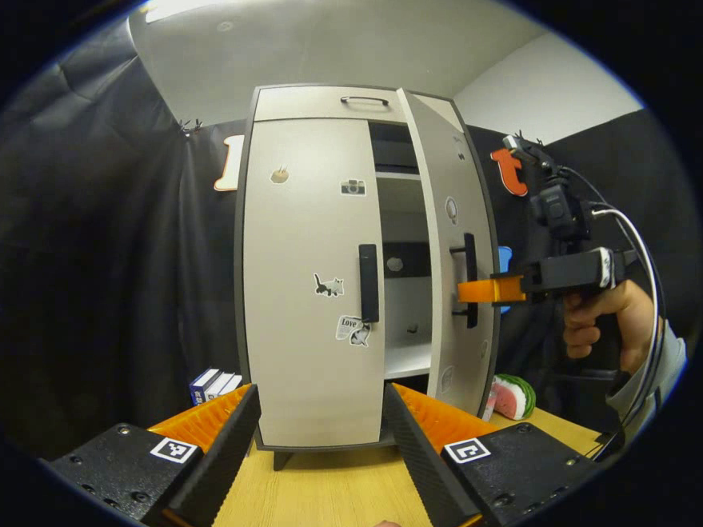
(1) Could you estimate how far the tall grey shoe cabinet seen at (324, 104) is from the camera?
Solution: 47.7 cm
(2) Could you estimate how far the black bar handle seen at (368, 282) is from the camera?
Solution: 40.6 cm
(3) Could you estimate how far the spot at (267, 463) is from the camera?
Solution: 43.0 cm
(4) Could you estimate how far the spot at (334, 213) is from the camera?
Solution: 44.0 cm
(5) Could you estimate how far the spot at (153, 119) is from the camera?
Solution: 52.7 cm
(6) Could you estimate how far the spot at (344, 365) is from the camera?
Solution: 42.1 cm
